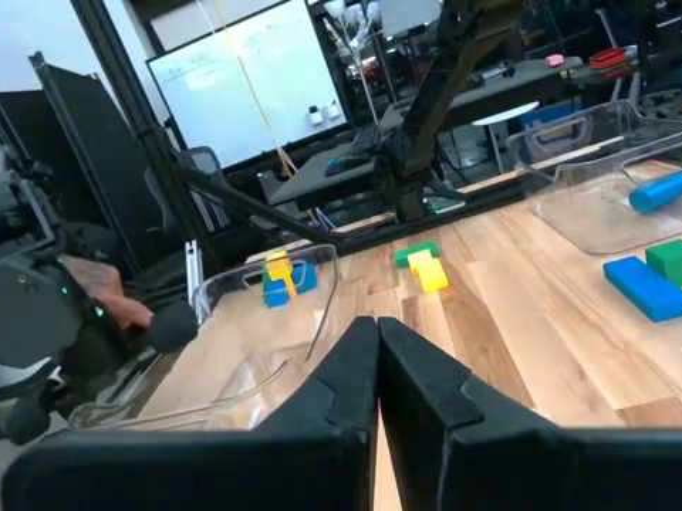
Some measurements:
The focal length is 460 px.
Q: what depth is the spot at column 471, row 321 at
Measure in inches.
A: 18.1 in.
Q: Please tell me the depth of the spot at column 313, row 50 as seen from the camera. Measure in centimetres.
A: 281.3 cm.
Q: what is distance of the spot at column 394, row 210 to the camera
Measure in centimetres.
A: 79.6 cm.
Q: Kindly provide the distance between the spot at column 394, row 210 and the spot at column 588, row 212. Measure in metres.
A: 0.361 m.
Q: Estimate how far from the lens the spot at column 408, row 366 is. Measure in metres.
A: 0.078 m.
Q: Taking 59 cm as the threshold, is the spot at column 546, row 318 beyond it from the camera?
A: No.
